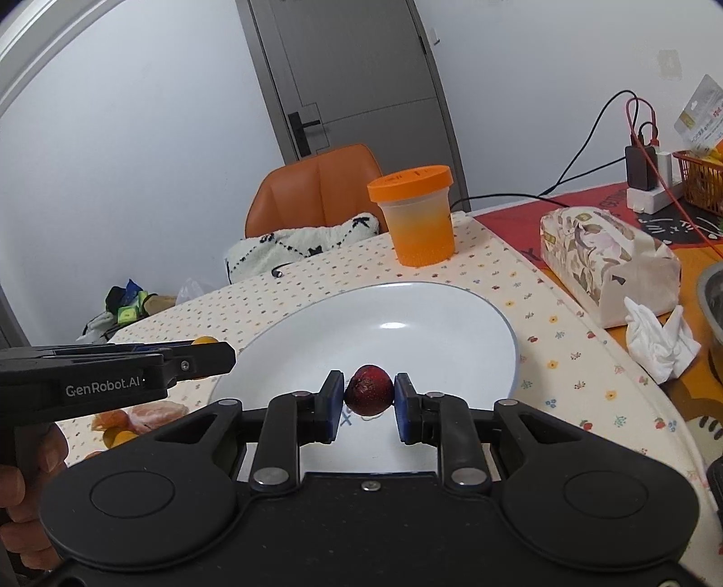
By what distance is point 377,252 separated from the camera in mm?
489

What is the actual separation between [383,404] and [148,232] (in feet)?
6.539

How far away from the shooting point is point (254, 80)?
1370 mm

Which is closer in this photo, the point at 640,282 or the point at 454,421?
the point at 454,421

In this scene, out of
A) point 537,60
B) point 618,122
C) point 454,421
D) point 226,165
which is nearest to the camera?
point 454,421

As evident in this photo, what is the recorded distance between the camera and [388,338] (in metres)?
0.268

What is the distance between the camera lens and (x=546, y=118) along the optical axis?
0.836 meters

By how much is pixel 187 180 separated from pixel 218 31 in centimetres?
84.9

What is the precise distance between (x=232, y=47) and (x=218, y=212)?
0.910 m

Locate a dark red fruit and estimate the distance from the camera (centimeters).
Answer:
[368, 390], 12.6 centimeters

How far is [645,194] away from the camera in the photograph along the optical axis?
355 mm

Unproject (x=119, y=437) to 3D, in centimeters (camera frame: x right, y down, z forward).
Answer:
(-22.2, 12.3, 21.8)

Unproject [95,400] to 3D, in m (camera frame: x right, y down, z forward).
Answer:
(-0.099, 0.037, 0.087)

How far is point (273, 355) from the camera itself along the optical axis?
0.878 ft

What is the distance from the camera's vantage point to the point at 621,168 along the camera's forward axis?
0.611 m

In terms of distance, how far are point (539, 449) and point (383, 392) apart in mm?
73

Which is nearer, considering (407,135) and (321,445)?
(321,445)

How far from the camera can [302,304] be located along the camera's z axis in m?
0.400
